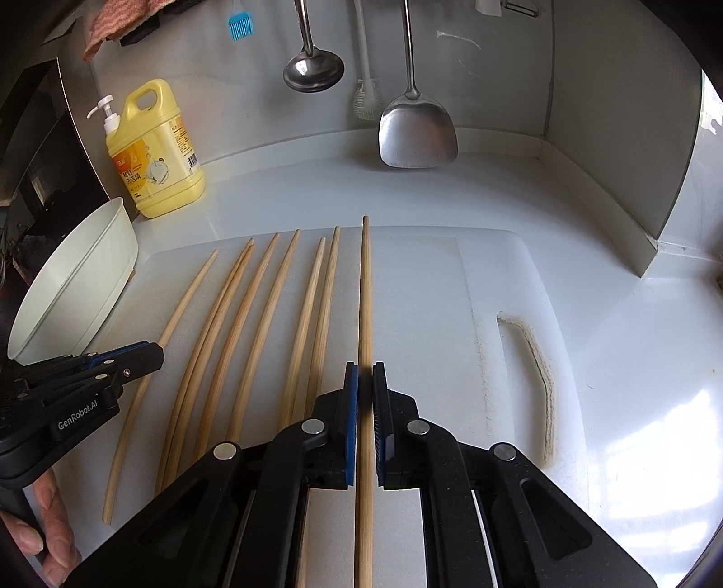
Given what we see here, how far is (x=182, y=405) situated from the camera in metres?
0.137

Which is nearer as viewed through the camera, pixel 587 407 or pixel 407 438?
pixel 407 438

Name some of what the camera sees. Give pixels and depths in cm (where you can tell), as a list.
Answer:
- steel spatula [416,131]: 27.1 cm
- steel ladle [312,68]

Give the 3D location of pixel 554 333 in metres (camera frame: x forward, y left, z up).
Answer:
(0.147, -0.122, -0.016)

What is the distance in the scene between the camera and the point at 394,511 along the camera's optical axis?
10.1 cm

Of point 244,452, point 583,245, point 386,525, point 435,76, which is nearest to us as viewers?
point 244,452

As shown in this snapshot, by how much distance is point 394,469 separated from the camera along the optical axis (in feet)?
0.219

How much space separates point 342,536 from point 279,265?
0.182 metres

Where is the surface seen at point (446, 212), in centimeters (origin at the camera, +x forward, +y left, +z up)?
(24.5, -7.8, 9.1)

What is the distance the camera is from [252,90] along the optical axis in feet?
0.935

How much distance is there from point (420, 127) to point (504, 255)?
19.0 centimetres

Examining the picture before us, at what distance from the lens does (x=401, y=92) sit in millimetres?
292

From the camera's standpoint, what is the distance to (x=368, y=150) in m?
0.356

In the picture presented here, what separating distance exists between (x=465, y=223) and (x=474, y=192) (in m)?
0.067

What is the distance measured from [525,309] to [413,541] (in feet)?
0.493

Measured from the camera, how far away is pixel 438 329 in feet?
0.517

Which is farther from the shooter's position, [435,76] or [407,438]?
[435,76]

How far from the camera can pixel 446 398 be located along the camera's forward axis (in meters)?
0.132
